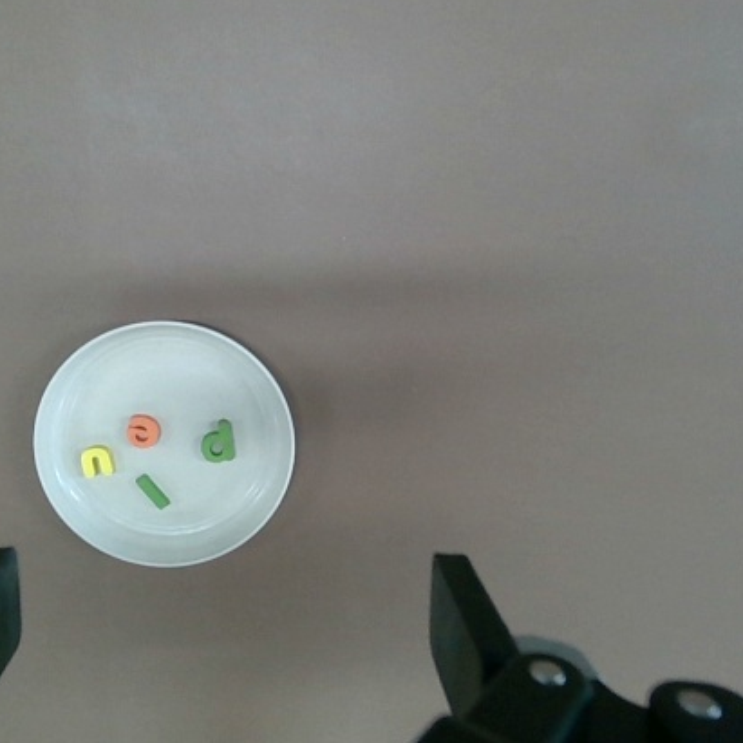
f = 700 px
How far should the end effector advance along its axis to be level with the small green foam b-shaped letter at x=219, y=449? I need it in mm. Number only.
379

Would you say the small green foam b-shaped letter at x=219, y=449 is left or right of the gripper?
left

